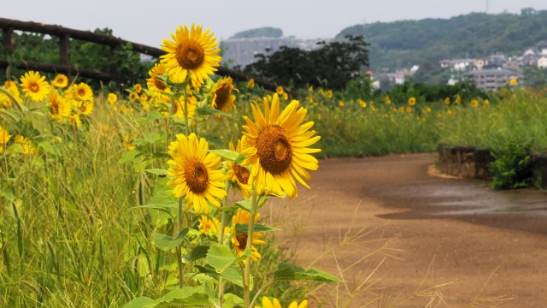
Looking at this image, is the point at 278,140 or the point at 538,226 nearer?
the point at 278,140

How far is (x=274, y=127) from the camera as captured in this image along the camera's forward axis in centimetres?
254

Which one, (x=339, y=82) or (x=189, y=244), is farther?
(x=339, y=82)

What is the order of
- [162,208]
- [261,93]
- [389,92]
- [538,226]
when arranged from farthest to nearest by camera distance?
[389,92] > [261,93] > [538,226] > [162,208]

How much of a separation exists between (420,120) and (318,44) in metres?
10.2

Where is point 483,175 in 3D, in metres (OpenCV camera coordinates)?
(2.62, 0.27, 12.91)

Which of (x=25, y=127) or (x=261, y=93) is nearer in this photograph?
(x=25, y=127)

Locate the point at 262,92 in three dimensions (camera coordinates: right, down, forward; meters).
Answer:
(-0.21, -1.19, 20.03)

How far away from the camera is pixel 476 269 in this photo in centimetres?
685

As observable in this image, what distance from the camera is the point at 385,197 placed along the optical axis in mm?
11438

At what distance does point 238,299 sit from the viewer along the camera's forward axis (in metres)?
3.24

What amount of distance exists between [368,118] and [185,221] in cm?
1503

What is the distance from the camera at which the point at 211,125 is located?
47.1ft

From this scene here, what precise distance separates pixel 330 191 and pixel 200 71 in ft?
26.5

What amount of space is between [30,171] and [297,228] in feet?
6.15

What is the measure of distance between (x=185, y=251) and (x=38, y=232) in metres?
0.72

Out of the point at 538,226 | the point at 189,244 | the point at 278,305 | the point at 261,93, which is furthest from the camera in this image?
the point at 261,93

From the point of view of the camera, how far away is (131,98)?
9.12 metres

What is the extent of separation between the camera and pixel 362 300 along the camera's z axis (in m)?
5.50

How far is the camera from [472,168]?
13.1 m

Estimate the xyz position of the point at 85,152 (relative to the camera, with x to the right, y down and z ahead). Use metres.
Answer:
(-1.06, -0.01, 5.86)

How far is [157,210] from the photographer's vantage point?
12.8 ft

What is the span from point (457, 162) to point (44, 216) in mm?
9557
